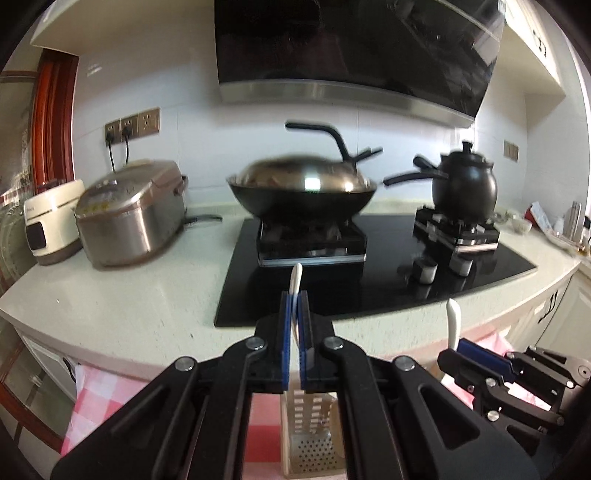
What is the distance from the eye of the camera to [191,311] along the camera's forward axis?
0.308 m

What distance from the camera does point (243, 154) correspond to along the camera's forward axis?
27.19 inches

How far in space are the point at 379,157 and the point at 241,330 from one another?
724 millimetres

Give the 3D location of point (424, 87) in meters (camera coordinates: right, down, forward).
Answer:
(0.412, -0.495, 0.511)

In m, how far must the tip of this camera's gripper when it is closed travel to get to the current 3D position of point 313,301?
0.208

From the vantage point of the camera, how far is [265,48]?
426 mm

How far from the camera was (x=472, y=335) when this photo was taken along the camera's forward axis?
0.833ft

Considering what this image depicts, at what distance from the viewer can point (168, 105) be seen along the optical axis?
1.908ft

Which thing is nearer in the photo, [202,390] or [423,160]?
[202,390]

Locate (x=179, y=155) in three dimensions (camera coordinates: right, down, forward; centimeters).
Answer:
(-38.9, -29.7, 66.2)

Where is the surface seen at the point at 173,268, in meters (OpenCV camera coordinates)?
(-0.249, 0.053, 0.422)

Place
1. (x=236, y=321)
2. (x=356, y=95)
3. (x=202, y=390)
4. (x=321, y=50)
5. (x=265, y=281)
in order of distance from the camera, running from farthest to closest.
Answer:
(x=356, y=95)
(x=321, y=50)
(x=265, y=281)
(x=236, y=321)
(x=202, y=390)

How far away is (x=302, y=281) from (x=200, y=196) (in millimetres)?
538

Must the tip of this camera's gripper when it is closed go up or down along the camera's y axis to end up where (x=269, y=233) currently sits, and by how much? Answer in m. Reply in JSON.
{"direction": "up", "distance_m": 0.053}

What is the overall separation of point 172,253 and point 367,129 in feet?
2.341

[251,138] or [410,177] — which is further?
[251,138]

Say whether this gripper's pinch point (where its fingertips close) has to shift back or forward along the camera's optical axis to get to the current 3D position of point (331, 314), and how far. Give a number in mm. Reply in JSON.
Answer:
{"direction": "forward", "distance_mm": 173}

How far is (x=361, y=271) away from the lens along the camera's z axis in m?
0.404

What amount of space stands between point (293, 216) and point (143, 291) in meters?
0.310

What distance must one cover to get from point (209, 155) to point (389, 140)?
2.057ft

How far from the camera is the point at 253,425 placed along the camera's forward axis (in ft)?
0.747

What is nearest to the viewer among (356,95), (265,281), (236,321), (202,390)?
(202,390)

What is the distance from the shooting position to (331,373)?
0.229ft

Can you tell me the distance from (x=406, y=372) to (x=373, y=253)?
0.433 meters

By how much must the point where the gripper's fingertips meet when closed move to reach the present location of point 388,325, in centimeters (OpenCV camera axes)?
(12.8, 7.8, 14.8)

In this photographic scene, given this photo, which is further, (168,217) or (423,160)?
(423,160)

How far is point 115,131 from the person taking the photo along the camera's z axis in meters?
0.570
